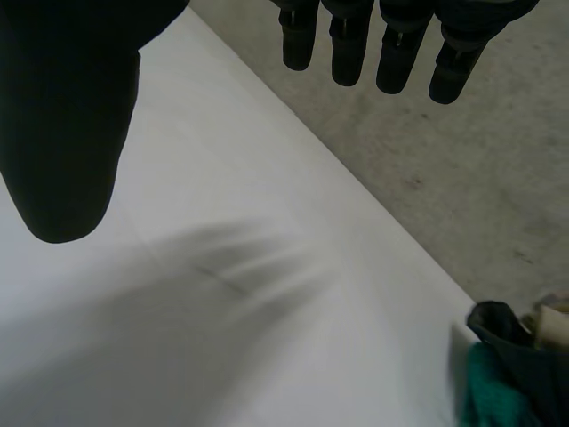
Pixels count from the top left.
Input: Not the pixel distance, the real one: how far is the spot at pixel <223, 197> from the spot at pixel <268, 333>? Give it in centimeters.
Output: The actual distance between the spot at pixel <223, 197> and the spot at pixel <268, 333> is close to 12.8 cm.
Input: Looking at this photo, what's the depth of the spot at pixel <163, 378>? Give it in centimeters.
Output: The estimated depth of the spot at pixel <163, 378> from the camera is 15.7 cm.
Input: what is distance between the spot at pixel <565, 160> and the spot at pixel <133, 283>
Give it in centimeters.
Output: The segment joining the spot at pixel <565, 160> and the spot at pixel <133, 283> has a length of 62.8 cm.
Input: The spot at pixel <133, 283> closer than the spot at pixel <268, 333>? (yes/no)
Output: Yes
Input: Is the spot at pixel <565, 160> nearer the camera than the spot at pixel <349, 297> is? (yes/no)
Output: No
